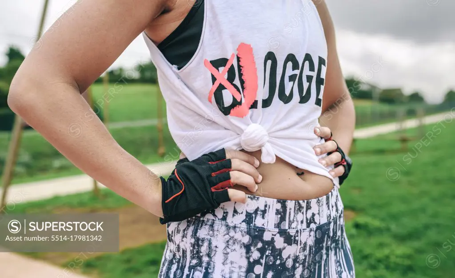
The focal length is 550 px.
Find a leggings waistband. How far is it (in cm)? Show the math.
Position in the image: (278, 211)
Edges: (197, 215), (342, 207)
Apparent span = sqrt((342 - 197)**2 + (215 - 207)**2) = 145 px
Physical span ~ 25.1 cm
Distance from the camera = focal length * physical span / apparent span = 550 * 25.1 / 145 = 95.2 cm
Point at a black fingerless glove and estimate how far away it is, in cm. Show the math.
Position in the image: (196, 187)
Edges: (159, 219), (229, 159)
Apparent span = sqrt((229 - 159)**2 + (219 - 159)**2) = 92 px
Physical span ~ 15.8 cm
Distance from the camera = focal length * physical span / apparent span = 550 * 15.8 / 92 = 94.5 cm
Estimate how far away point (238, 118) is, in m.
0.964
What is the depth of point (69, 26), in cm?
89.1
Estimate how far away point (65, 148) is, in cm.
91.4
